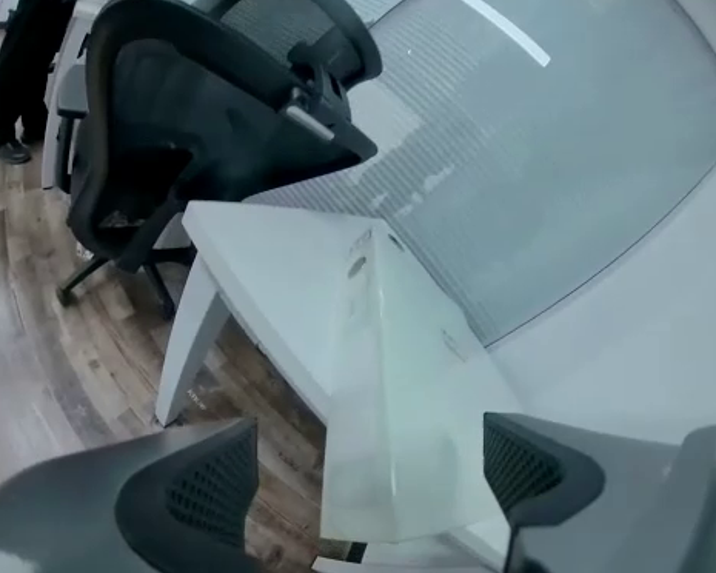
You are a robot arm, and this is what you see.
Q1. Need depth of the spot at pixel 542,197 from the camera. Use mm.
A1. Estimated at 539 mm.

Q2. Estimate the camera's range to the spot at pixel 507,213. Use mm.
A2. About 591 mm.

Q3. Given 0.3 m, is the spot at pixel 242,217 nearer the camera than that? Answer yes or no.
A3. Yes

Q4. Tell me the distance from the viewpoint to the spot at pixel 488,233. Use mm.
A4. Maybe 629 mm.

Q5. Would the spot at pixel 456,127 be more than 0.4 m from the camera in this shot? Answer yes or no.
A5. Yes

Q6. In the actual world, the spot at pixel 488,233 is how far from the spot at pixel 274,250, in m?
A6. Around 0.631 m, point to point.

